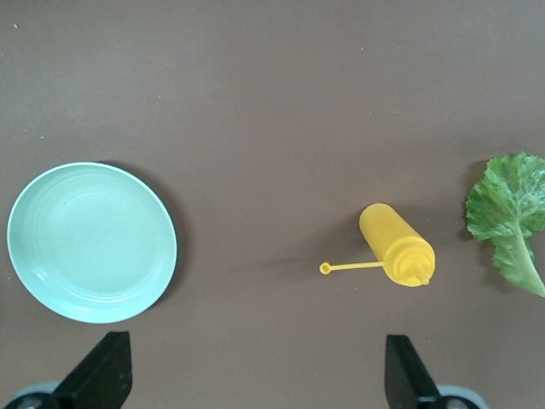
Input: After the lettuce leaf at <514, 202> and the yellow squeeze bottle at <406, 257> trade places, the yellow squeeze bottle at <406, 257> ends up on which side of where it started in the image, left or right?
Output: Right.
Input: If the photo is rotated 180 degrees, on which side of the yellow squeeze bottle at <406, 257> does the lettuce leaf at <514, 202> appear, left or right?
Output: Left.
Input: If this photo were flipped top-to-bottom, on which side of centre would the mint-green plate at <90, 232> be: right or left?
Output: Left.
